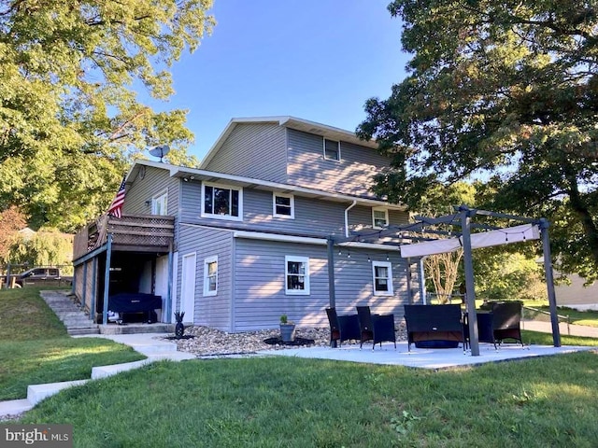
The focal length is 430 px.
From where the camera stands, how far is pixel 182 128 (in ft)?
76.4

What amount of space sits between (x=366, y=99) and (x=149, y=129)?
12.4 metres

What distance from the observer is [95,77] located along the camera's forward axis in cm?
2081

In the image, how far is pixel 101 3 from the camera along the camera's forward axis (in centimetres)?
1689

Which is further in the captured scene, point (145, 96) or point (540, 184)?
point (145, 96)

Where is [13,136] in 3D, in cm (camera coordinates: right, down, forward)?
(-962, -294, 1452)

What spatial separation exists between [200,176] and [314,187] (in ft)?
14.8

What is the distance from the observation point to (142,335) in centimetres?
1172

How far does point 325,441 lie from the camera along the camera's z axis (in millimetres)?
3402

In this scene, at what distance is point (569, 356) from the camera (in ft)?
22.4

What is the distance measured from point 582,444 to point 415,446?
1.22m

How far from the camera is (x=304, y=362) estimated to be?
6297mm

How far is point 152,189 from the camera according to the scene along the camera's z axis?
657 inches

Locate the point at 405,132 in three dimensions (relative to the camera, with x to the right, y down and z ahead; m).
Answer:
(3.58, -3.08, 14.41)

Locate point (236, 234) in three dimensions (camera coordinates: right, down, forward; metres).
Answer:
(-1.75, 0.30, 12.15)

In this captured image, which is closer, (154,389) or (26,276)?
(154,389)

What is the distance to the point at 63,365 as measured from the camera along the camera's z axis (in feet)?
23.7

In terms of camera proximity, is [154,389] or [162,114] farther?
[162,114]

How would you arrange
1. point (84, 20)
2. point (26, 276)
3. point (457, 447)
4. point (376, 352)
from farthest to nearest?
point (26, 276)
point (84, 20)
point (376, 352)
point (457, 447)

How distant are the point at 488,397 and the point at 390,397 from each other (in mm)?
949

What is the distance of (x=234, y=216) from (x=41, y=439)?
35.5 ft

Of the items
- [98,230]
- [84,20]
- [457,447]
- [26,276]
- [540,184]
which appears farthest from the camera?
[26,276]

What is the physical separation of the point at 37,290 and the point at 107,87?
399 inches
